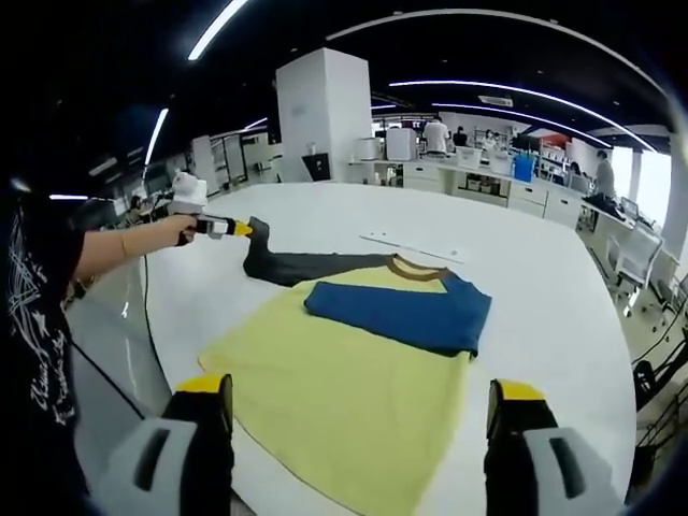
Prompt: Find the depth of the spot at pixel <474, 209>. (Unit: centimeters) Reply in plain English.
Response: Somewhere near 80.9cm.

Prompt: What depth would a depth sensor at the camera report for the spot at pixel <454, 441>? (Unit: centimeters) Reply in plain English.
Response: About 17.9cm from the camera.

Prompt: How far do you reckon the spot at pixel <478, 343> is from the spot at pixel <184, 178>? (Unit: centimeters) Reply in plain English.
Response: It comes to 55.3cm.

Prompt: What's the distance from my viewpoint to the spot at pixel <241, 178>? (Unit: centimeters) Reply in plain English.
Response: It's roughly 561.3cm from the lens.

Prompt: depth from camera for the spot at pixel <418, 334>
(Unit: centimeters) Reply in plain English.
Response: 31.3cm, roughly.

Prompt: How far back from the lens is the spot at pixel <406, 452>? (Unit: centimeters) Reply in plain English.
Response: That's 17.9cm.

